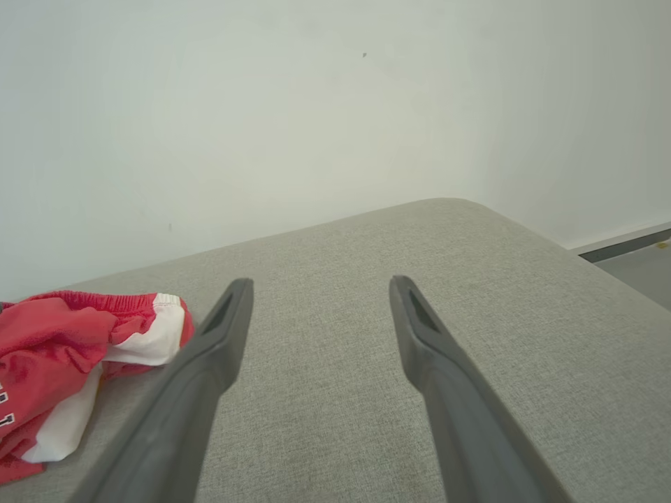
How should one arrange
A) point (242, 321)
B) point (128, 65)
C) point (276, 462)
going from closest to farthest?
point (242, 321) < point (276, 462) < point (128, 65)

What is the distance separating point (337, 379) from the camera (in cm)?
23.7

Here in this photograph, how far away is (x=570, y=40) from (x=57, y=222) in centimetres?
93.0

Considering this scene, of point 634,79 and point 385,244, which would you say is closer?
point 385,244

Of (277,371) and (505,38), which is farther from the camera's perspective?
(505,38)

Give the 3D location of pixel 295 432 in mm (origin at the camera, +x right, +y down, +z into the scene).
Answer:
(-25, 114, 208)

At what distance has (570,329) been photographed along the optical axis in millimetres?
252

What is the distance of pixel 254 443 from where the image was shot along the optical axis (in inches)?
8.03

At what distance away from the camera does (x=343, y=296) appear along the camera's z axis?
12.52 inches

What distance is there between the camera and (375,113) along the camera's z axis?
1.970 ft

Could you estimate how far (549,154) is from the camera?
2.253 ft

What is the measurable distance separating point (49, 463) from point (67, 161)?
49.8 centimetres

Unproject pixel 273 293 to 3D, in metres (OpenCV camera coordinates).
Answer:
(-0.061, 0.041, 0.338)

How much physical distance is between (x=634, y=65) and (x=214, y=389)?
35.51 inches

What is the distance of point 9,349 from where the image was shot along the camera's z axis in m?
0.186

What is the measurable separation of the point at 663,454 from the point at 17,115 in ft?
2.608

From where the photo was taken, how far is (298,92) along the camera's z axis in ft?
1.861

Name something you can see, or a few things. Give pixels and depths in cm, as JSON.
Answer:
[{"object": "garment", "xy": [24, 356], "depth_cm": 18.7}]
